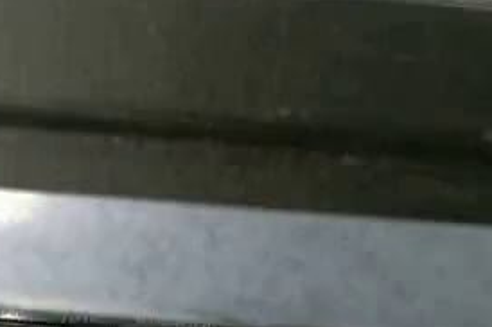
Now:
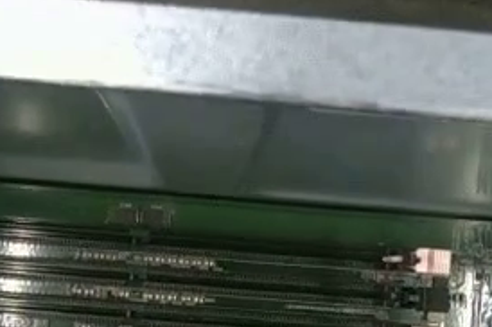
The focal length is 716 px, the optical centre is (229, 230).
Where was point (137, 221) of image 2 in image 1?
hidden
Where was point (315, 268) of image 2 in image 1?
out of view
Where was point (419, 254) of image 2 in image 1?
hidden
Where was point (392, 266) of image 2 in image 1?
out of view
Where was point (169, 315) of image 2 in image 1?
out of view
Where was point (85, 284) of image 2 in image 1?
out of view
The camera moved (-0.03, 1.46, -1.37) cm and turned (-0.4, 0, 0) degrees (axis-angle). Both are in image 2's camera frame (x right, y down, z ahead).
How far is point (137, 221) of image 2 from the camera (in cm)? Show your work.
Match in image 1: hidden, so can't triangulate
Depth by eye ≈ 19.9 cm
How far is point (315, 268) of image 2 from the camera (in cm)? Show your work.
Match in image 1: out of view, so can't triangulate
Depth by eye ≈ 19.9 cm
